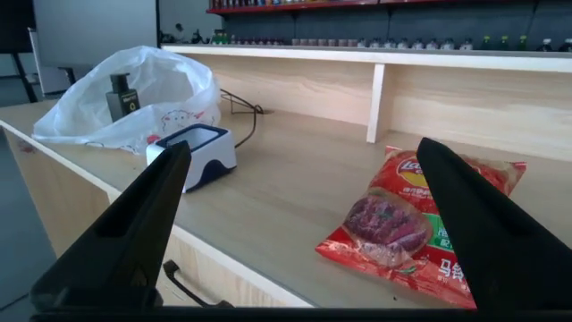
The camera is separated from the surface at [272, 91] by 796 mm.
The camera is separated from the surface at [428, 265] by 217 mm.
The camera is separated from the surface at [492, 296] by 80 mm.
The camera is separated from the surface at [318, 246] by 286 mm.
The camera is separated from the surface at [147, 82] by 692 mm.
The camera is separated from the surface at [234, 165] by 485 mm.
